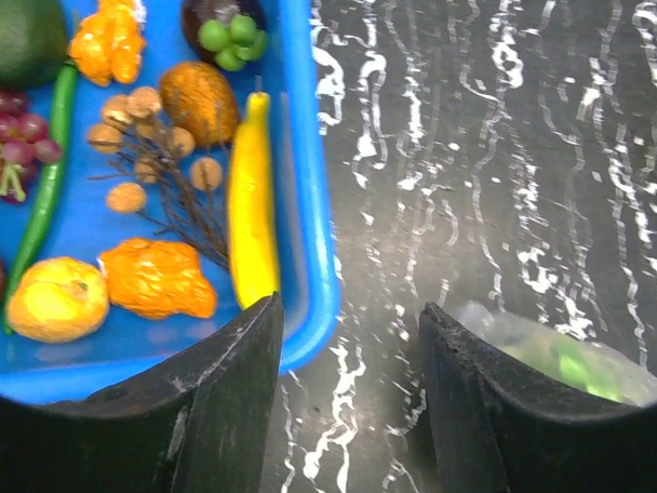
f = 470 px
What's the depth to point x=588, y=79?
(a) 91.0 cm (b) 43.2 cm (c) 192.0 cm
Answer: b
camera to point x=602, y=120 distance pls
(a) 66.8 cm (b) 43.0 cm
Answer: b
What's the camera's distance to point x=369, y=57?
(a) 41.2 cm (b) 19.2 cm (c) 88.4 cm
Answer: a
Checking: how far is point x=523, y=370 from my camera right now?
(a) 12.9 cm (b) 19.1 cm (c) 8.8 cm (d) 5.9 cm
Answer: c
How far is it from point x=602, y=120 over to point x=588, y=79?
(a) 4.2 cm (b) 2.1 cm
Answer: a
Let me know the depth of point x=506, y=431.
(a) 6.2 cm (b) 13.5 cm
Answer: a
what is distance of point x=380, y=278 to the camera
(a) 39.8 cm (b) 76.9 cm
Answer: a
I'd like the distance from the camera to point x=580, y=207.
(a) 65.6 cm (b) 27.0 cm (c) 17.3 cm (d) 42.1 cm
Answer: d
